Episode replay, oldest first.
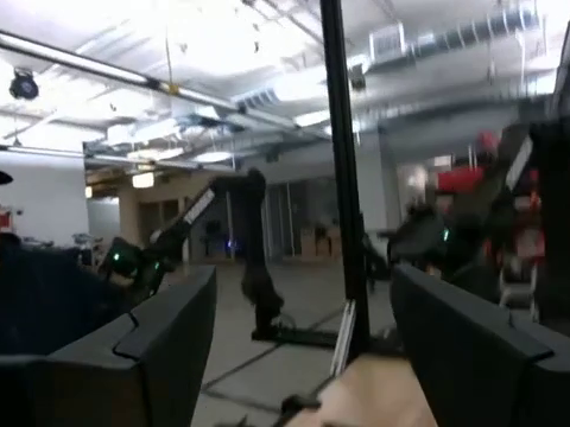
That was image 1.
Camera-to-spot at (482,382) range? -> 0.07 m
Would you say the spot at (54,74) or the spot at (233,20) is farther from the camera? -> the spot at (54,74)
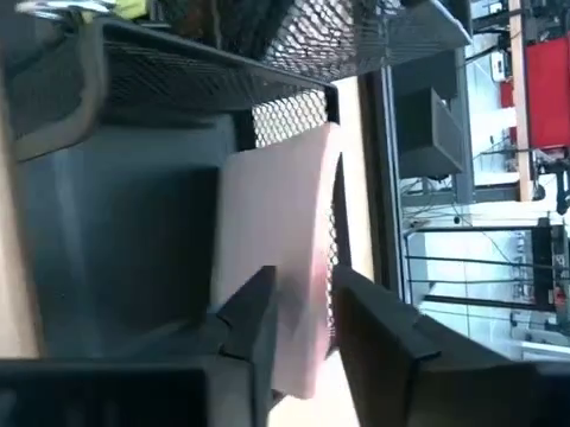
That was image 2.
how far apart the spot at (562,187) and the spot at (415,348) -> 2.45 m
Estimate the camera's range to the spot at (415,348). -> 0.06 m
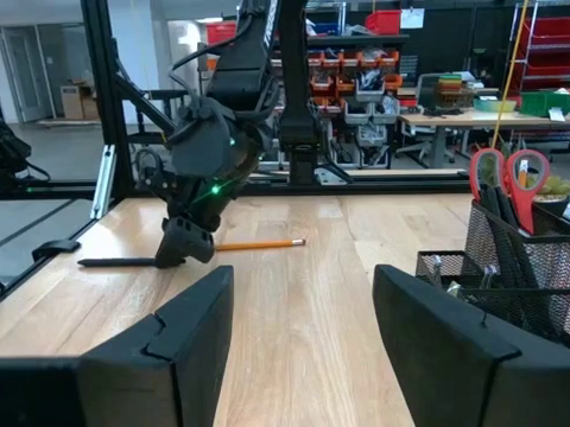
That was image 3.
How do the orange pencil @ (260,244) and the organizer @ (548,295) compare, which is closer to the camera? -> the organizer
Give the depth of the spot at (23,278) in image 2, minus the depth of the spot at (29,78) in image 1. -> -3.51 m
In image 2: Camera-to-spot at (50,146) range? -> 0.09 m
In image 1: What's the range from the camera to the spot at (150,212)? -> 4.93 m
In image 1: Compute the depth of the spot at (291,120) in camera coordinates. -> 5.00 m
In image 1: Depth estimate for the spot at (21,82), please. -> 3.60 m
